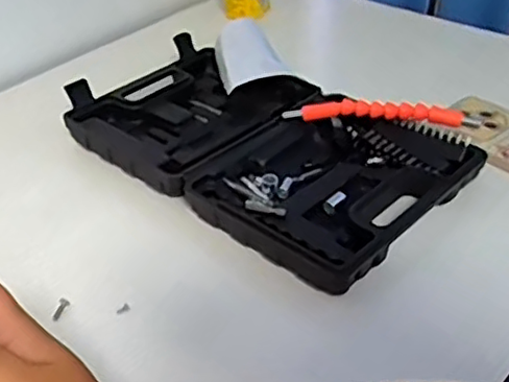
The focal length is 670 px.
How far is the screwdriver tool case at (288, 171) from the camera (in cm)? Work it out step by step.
Endpoints: (65, 88), (413, 223)
Real span ≈ 34.7 cm
Span in the image = √((413 − 65)² + (223 − 88)²) = 373 px
Distance from the camera = focal length × real span ÷ span in the image = 670 × 34.7 ÷ 373 = 62.3 cm
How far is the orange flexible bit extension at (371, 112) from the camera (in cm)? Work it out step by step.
Endpoints: (283, 112), (484, 120)
Real span ≈ 17.9 cm
Span in the image = √((484 − 283)² + (120 − 112)²) = 201 px
Distance from the camera = focal length × real span ÷ span in the image = 670 × 17.9 ÷ 201 = 59.7 cm
